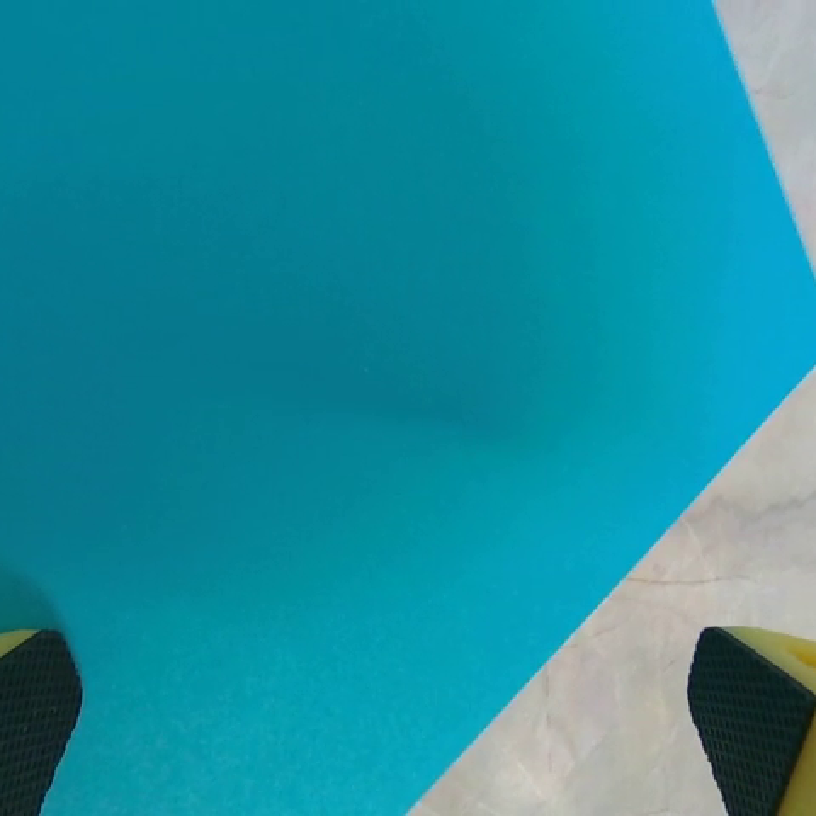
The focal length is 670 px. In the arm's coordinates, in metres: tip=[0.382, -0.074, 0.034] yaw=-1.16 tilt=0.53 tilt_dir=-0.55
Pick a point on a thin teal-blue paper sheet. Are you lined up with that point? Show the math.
Thin teal-blue paper sheet: at (296, 347)
Where the gripper would land: (332, 614)
Gap right in the picture ≈ -0.005 m
Gap up in the picture ≈ 0.043 m
Picture right, in the arm's axes = (cos(yaw), sin(yaw)) = (cos(-1.16), sin(-1.16)) = (0.399, -0.917)
Picture up, in the arm's axes = (-sin(yaw), cos(yaw)) = (0.917, 0.399)
Move = gap right * picture right + gap up * picture up = -0.005 * (0.399, -0.917) + 0.043 * (0.917, 0.399) = (0.037, 0.022) m
Goal = tip + move = (0.382, -0.074) + (0.037, 0.022) = (0.419, -0.052) m
Length of the move = sqrt(0.037^2 + 0.022^2) = 0.043 m
Lined up (within 0.02 m)? 0.043 >= 0.02, so no
